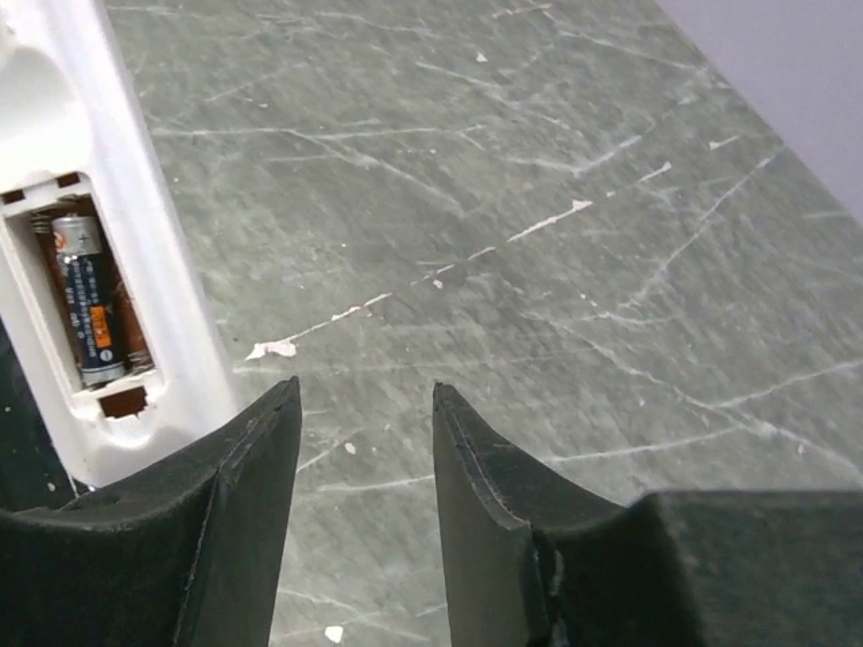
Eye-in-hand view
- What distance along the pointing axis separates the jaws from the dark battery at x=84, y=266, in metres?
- 0.020 metres
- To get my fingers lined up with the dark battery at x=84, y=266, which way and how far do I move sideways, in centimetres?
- left 6.8 centimetres
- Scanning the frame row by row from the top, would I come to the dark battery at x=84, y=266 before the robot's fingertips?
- yes
